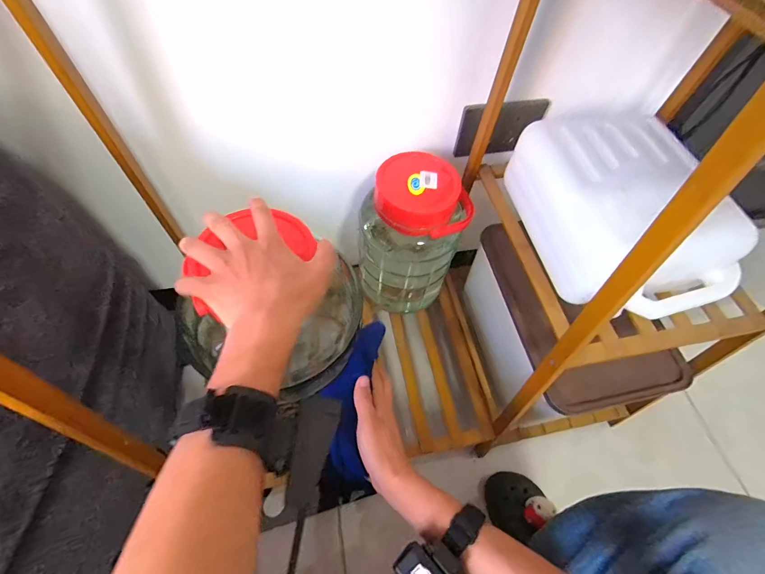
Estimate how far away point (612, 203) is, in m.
0.392
